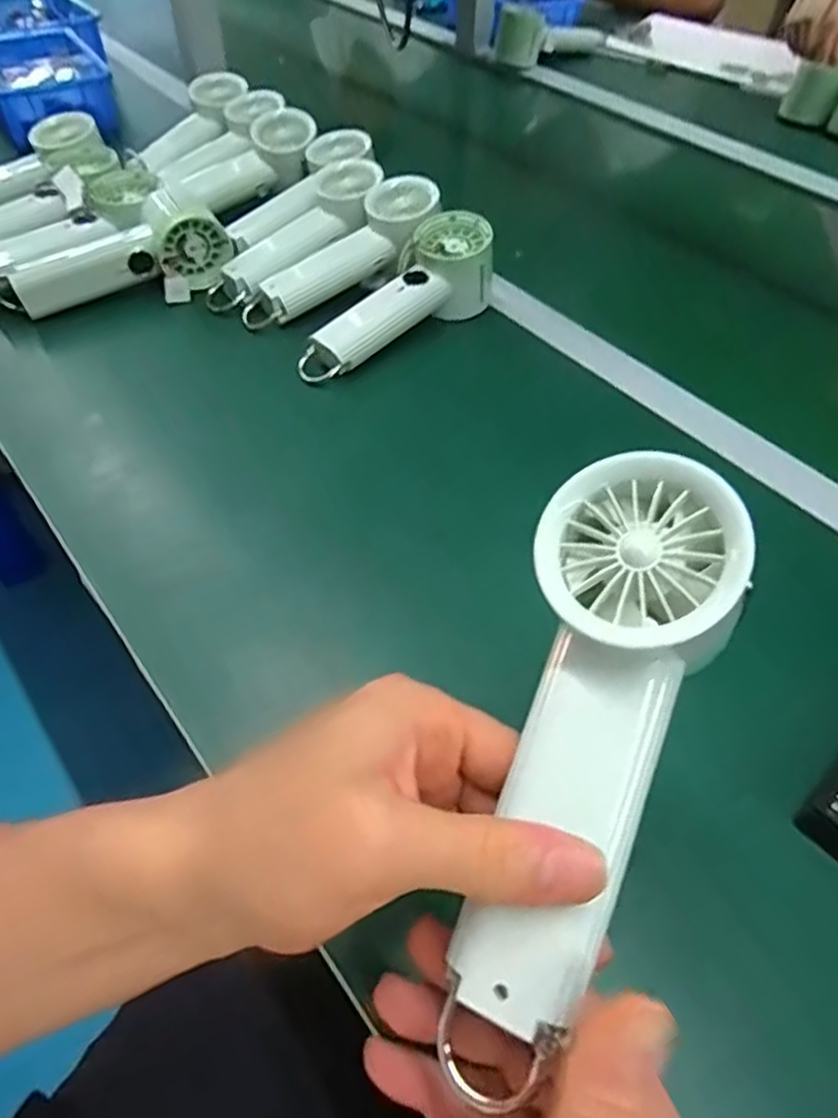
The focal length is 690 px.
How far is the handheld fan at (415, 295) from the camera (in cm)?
55.8
